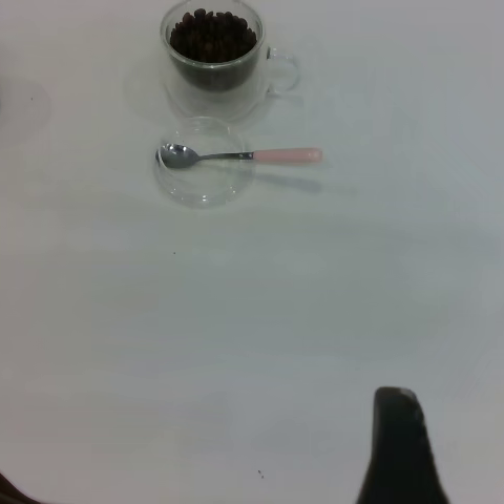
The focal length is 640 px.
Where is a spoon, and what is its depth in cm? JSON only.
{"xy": [177, 156], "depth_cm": 56.3}
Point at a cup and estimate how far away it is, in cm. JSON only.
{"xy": [226, 89], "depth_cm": 56.5}
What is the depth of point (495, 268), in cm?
52.8
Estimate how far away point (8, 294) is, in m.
0.50
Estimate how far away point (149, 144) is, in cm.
57.6
